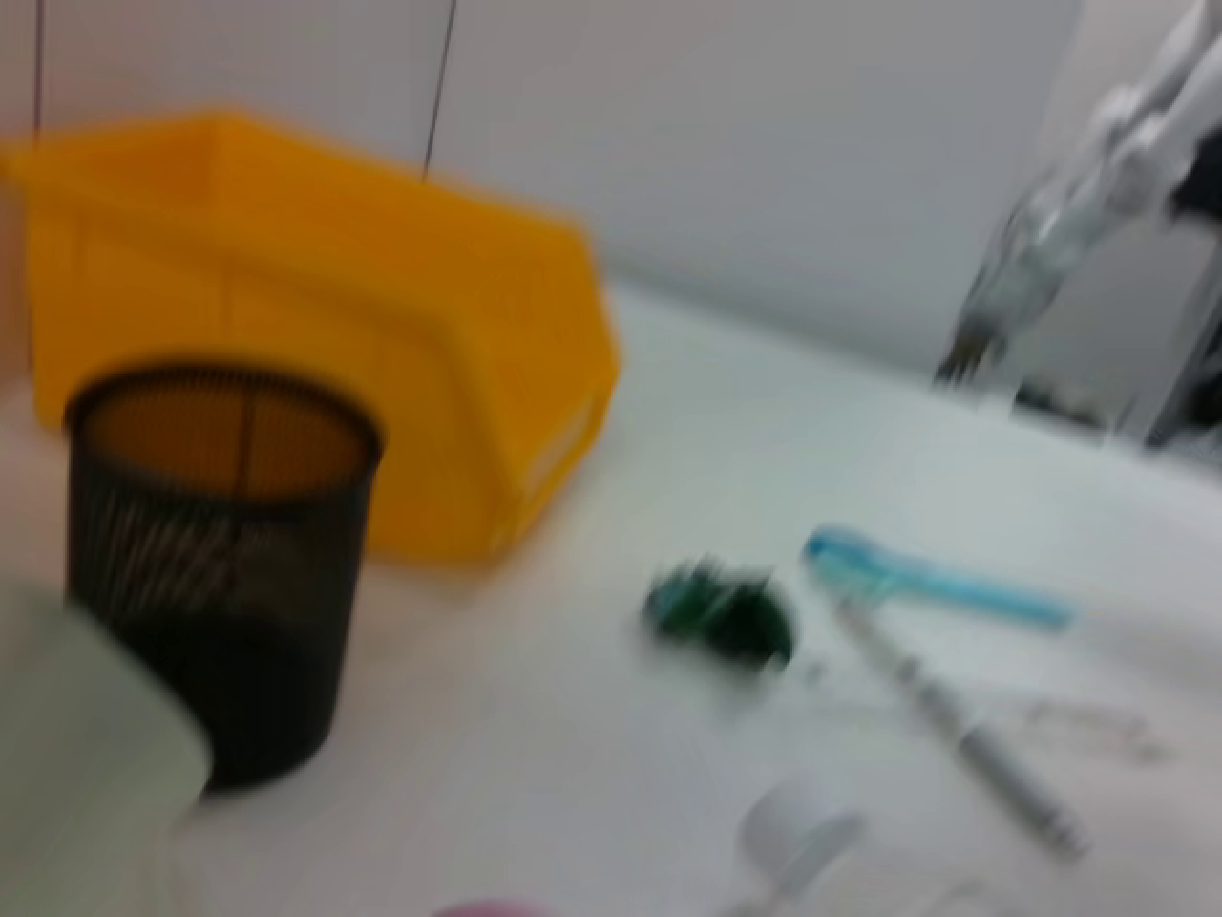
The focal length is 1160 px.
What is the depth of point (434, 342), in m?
0.397
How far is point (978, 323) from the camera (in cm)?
193.9
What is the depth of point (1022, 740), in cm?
44.7
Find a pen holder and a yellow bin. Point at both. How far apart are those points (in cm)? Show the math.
Pen holder: at (220, 554), depth ≈ 29.3 cm
Yellow bin: at (323, 285), depth ≈ 39.9 cm
Offset in the image plane ≈ 8.4 cm
Depth offset = 39.9 − 29.3 = 10.6 cm
Distance = √(offset in the image plane² + depth offset²) = √(8.4² + 10.6²) = 13.5 cm
